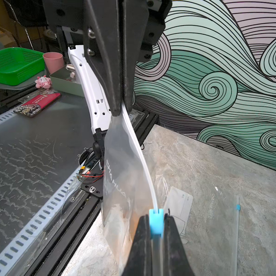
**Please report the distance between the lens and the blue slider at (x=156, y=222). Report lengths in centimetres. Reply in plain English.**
The blue slider at (x=156, y=222) sits about 9 centimetres away.

